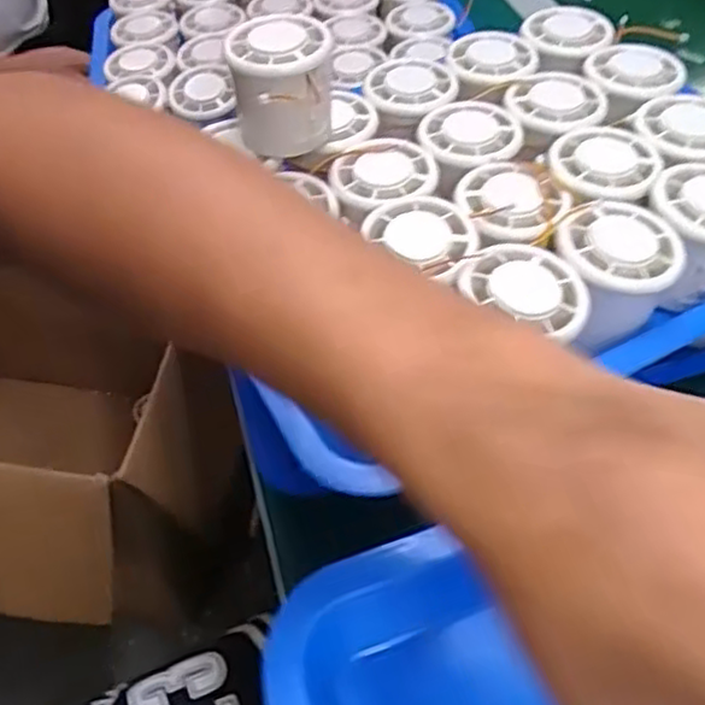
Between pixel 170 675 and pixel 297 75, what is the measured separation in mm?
415

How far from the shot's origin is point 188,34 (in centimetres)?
62.4

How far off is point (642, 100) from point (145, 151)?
318 mm

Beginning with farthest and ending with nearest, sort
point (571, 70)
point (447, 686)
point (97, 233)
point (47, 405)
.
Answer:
point (47, 405)
point (571, 70)
point (447, 686)
point (97, 233)

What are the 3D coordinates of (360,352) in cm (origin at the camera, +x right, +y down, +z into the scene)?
(0.2, -0.1, 19.1)

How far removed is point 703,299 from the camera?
1.279 feet

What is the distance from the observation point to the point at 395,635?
0.995ft

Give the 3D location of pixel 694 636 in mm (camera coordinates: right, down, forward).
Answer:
(59, 49, 142)

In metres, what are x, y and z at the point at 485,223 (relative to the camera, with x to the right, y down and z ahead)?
(0.064, -0.064, 0.373)

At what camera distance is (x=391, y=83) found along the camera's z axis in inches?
17.99

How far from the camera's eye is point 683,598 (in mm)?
145

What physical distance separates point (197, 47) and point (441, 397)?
1.661ft

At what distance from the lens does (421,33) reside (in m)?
0.605

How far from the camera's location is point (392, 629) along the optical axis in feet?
0.992

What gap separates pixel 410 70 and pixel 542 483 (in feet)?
1.176

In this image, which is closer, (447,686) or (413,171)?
(447,686)

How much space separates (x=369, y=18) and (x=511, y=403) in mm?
542

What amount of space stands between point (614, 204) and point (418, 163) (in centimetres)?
10.1

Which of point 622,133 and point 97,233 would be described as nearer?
point 97,233

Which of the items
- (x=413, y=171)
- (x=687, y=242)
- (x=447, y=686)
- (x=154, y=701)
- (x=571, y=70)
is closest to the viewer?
(x=447, y=686)

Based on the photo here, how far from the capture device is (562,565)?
0.162 meters

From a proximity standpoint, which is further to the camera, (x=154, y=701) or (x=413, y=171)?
(x=154, y=701)

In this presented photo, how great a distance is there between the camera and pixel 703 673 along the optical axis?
0.139 metres
